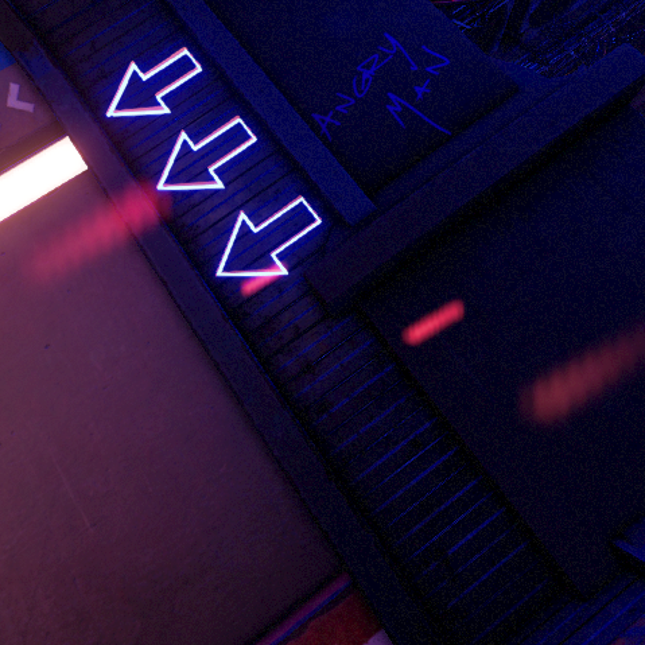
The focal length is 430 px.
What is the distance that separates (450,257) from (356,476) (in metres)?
2.51

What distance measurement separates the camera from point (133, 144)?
18.6 ft

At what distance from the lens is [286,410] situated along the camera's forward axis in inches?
181

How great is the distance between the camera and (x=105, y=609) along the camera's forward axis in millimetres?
5081

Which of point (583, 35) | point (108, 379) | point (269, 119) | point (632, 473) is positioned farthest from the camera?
point (583, 35)

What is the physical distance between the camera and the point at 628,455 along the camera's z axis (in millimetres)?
4030

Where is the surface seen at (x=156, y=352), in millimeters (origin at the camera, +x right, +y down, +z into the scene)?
(-2123, 360, 5660)

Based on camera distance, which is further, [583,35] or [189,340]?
[583,35]

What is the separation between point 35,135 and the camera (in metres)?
6.22

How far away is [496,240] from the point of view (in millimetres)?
4533

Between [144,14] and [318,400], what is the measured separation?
591 centimetres

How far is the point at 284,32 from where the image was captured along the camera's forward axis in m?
5.82

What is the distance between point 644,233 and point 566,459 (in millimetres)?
2497

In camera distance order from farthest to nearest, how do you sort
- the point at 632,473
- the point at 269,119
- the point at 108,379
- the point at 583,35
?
the point at 583,35 > the point at 108,379 > the point at 269,119 > the point at 632,473

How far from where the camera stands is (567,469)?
407cm

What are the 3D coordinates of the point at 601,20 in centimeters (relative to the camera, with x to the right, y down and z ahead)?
(1378, -1492, 1995)

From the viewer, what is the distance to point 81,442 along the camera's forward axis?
549 cm

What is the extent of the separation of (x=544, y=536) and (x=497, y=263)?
263 centimetres

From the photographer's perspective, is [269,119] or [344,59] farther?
[344,59]

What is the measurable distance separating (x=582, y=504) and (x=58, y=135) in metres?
8.23

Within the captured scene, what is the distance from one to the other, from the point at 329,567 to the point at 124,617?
91.4 inches

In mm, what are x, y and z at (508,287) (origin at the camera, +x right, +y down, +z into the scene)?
(1950, -378, 4429)
